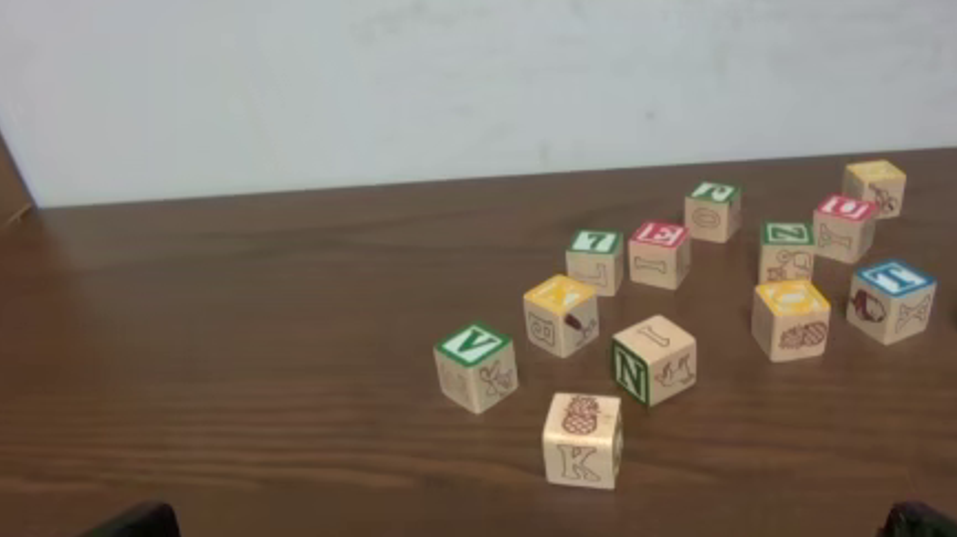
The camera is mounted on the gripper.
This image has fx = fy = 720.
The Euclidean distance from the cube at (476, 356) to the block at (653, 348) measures 8.6 cm.
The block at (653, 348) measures 4.5 cm across.
